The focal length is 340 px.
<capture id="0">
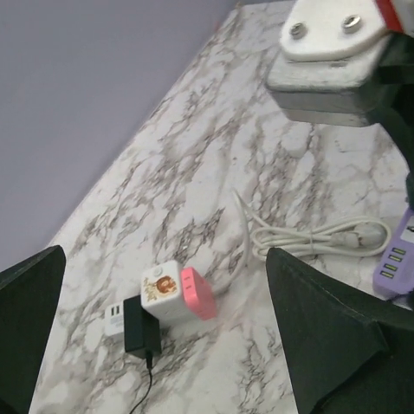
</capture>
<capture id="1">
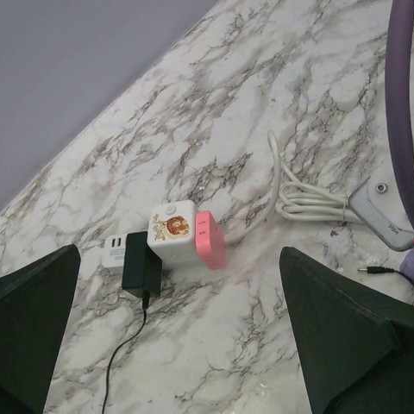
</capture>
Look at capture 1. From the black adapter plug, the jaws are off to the right as seen in the photo.
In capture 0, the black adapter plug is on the left.
